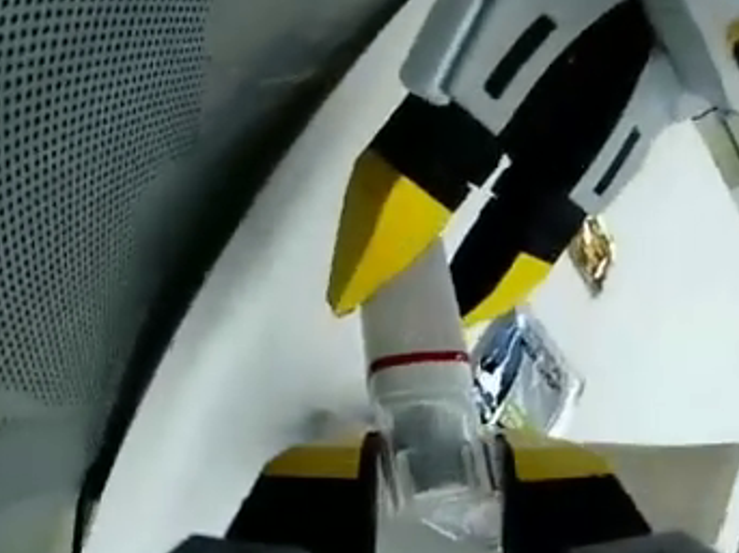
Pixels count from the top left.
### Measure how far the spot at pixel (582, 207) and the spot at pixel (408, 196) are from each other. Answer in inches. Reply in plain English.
The 3D distance between the spot at pixel (582, 207) and the spot at pixel (408, 196) comes to 2.6 in.

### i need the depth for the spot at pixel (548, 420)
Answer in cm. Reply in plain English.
Measured from the camera, the spot at pixel (548, 420) is 31.1 cm away.

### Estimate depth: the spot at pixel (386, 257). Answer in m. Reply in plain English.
The spot at pixel (386, 257) has a depth from the camera of 0.120 m.

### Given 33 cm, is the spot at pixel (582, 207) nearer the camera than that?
Yep.

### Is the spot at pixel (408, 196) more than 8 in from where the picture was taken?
Nope.

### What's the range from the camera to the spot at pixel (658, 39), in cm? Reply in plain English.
The camera sees the spot at pixel (658, 39) at a depth of 10.3 cm.

